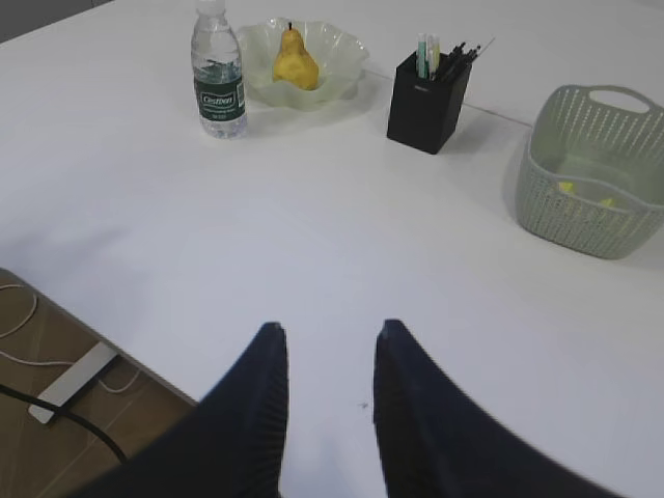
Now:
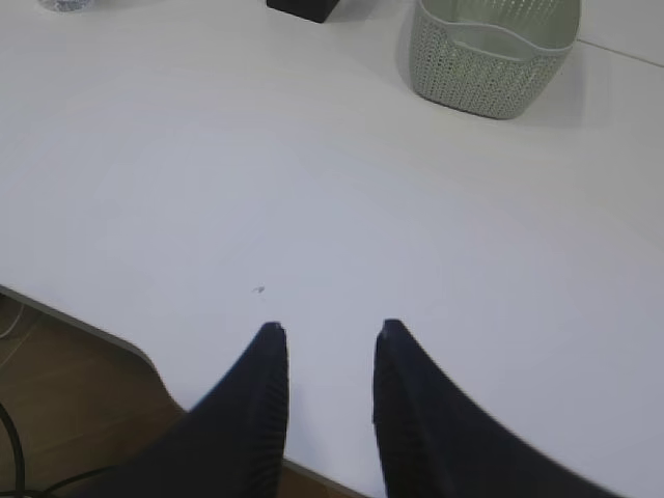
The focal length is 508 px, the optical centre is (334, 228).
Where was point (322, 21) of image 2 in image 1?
[435, 152]
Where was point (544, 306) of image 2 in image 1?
[643, 463]
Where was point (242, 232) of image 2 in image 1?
[352, 350]
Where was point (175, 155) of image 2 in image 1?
[301, 271]
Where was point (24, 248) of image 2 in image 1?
[177, 345]
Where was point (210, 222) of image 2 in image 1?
[325, 337]
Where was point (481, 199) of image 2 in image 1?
[583, 341]
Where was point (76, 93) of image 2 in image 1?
[227, 211]
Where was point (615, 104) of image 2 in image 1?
out of view
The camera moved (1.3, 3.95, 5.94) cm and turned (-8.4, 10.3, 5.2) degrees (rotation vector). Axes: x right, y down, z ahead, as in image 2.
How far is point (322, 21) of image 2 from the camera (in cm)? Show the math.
In image 1: (435, 152)
Lens distortion: small
Without the rotation = (435, 152) rotated by (8.4, -10.3, -5.2) degrees = (333, 71)
Parallax in y = 71 - 21 = 50 px
Pixels from centre = 71 - 228 = -157 px
Depth = (focal length * move down - pixels from centre * move ahead) / parallax = (508 * 3.95 - (-157) * 5.94) / 50 = (2006.6 - (-932.58)) / 50 = 2939.18 / 50 = 58.8 cm
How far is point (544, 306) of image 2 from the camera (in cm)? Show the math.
In image 1: (643, 463)
Lens distortion: small
Without the rotation = (643, 463) rotated by (8.4, -10.3, -5.2) degrees = (532, 341)
Parallax in y = 341 - 306 = 35 px
Pixels from centre = 341 - 228 = 113 px
Depth = (focal length * move down - pixels from centre * move ahead) / parallax = (508 * 3.95 - 113 * 5.94) / 35 = (2006.6 - 671.22) / 35 = 1335.38 / 35 = 38.2 cm
